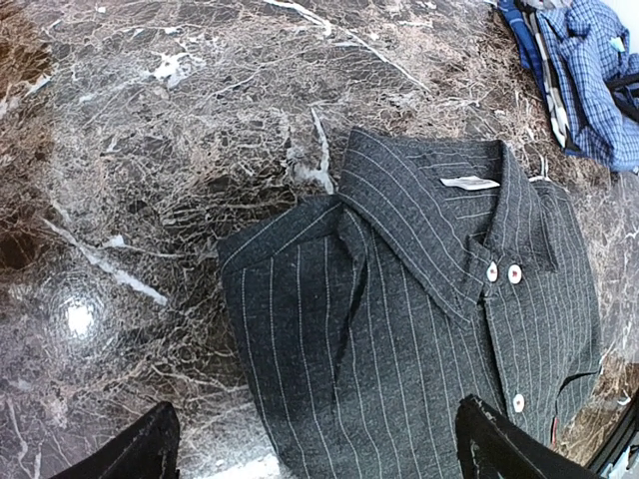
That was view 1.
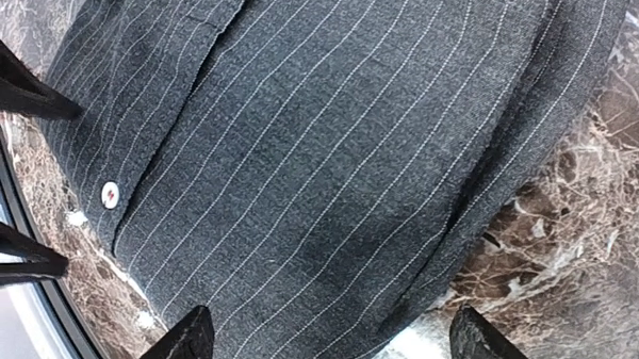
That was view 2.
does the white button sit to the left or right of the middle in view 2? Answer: left
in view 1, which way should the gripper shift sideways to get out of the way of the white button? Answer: left
